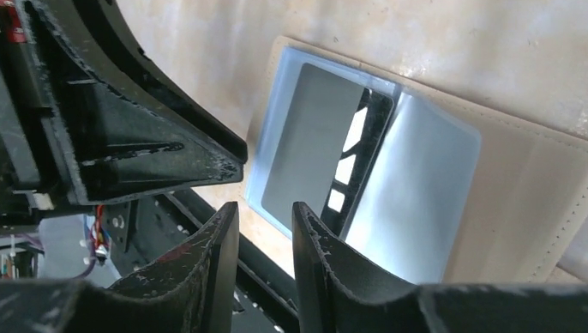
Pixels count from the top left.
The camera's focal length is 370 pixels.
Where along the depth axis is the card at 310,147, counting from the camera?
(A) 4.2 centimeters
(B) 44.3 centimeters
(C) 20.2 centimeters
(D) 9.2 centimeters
(C)
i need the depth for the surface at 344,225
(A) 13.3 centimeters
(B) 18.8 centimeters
(B)
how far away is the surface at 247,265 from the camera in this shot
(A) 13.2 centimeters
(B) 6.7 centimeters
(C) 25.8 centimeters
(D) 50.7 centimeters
(C)
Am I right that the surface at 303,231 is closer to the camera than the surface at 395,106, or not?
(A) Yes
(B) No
(A)
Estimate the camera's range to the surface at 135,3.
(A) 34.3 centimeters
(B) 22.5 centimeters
(A)
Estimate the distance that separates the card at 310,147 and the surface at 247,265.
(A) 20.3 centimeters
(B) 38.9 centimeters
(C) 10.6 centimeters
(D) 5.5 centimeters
(C)
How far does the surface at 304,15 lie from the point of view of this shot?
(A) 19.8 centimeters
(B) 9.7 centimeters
(A)
